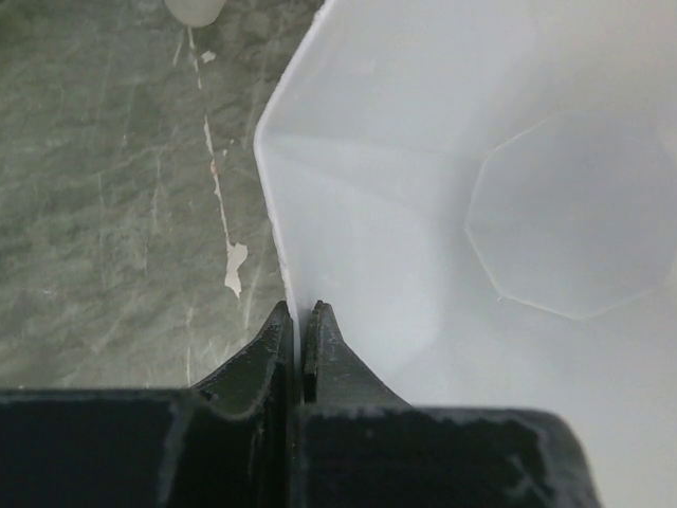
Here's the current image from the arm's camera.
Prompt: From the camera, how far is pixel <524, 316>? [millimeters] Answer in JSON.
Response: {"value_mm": 263}

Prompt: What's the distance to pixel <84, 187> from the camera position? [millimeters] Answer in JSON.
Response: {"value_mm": 250}

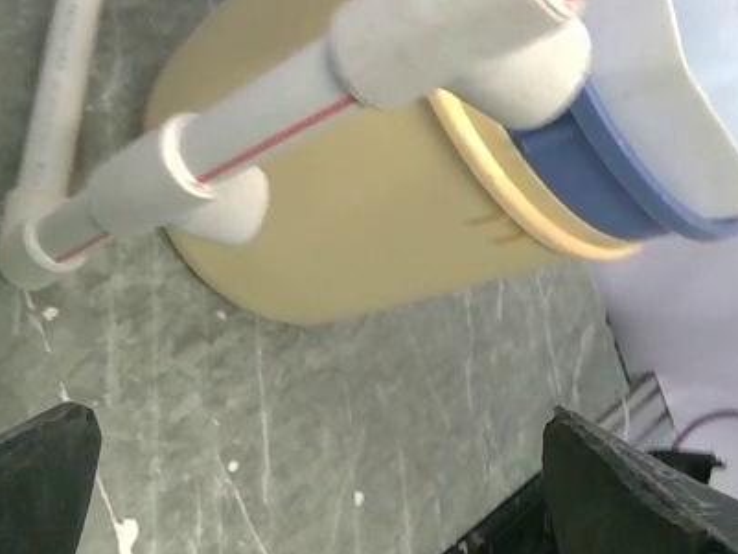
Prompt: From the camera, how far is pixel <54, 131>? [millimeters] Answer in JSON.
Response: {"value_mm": 422}

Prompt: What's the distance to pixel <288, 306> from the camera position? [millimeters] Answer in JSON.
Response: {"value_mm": 476}

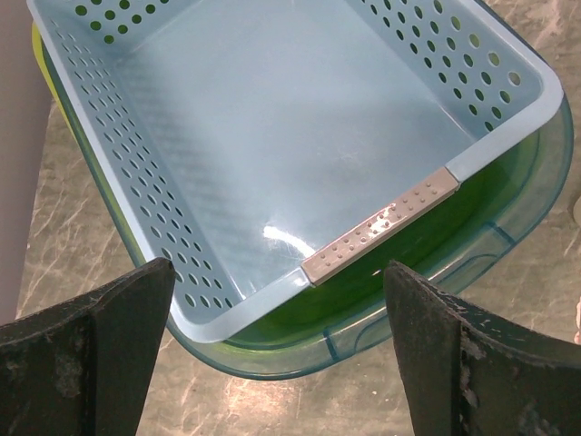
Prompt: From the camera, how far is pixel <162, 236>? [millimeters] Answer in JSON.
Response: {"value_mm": 221}

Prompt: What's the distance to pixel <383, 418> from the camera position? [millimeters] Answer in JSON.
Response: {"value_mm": 320}

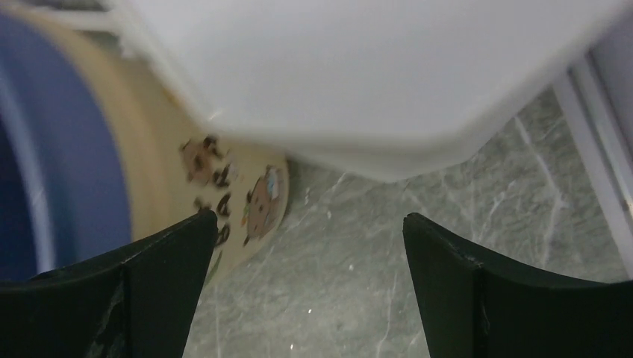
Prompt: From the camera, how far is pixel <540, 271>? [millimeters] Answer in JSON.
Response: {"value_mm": 81}

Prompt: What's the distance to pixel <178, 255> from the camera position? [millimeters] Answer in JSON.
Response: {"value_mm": 111}

